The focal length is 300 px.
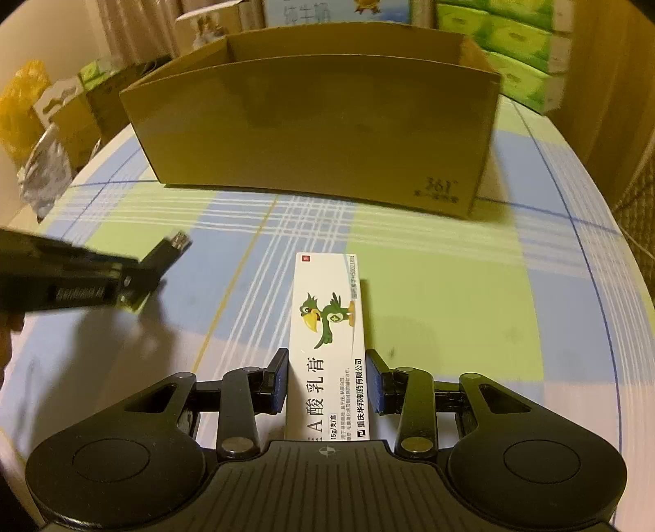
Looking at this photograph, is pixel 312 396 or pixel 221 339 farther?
pixel 221 339

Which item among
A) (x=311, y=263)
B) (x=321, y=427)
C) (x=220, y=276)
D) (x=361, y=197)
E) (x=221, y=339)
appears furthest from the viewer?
(x=361, y=197)

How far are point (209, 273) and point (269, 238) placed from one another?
5.6 centimetres

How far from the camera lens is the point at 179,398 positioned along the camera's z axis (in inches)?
2.88

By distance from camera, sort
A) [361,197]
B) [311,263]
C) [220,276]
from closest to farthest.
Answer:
[311,263] → [220,276] → [361,197]

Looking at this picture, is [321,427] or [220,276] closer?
[321,427]

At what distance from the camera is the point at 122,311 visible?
21.1 centimetres

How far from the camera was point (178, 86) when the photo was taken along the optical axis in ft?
0.65

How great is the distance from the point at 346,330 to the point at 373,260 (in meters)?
0.10

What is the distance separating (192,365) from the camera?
0.18m

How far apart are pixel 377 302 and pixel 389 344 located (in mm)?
32

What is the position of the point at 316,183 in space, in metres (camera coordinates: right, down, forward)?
(-0.009, -0.087, 0.257)

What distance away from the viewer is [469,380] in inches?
3.33

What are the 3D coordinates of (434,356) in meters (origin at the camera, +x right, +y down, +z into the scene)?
(0.066, 0.044, 0.175)

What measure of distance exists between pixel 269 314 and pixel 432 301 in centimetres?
11.0

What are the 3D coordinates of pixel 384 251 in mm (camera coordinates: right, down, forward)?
(43, -24, 228)

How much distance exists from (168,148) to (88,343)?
7.97 inches

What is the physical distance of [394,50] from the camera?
0.963 feet

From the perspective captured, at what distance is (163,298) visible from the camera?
21.6cm

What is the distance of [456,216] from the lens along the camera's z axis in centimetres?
24.1

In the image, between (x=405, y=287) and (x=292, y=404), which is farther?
(x=405, y=287)

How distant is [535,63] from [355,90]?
16.93 inches

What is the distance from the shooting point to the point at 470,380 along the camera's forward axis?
84mm
